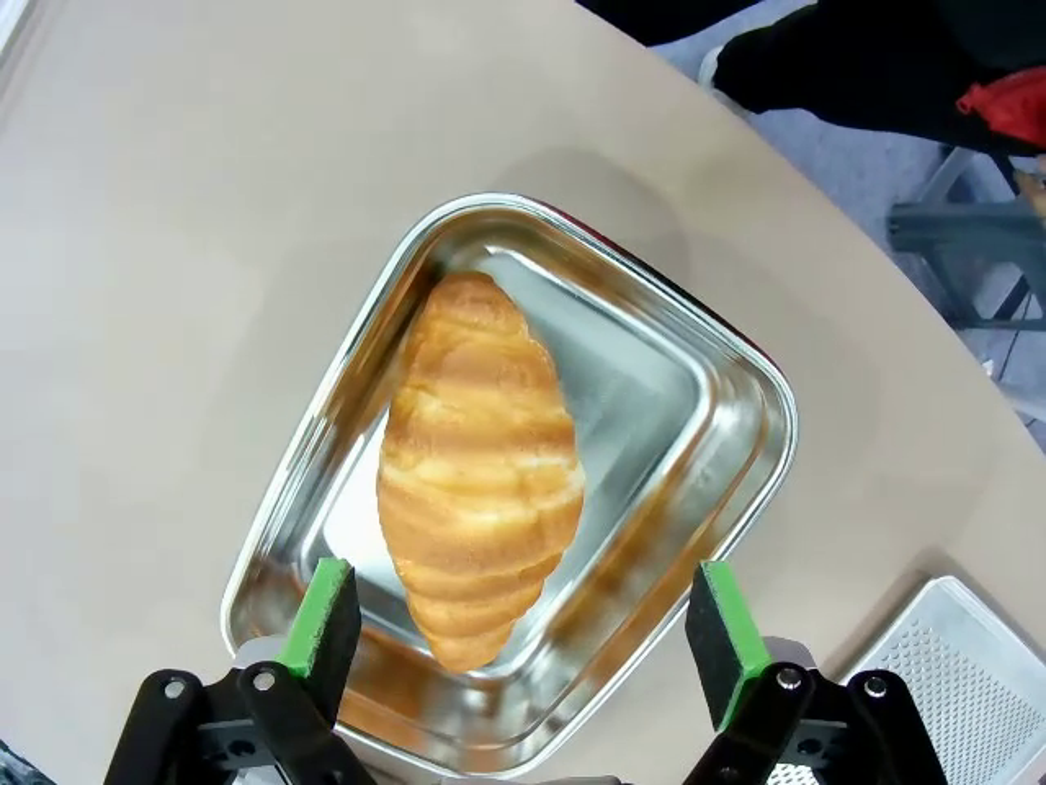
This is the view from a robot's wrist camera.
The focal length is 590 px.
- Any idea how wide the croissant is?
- 65 millimeters
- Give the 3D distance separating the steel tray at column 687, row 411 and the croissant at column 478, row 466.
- 84 millimeters
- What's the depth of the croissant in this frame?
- 173 millimeters
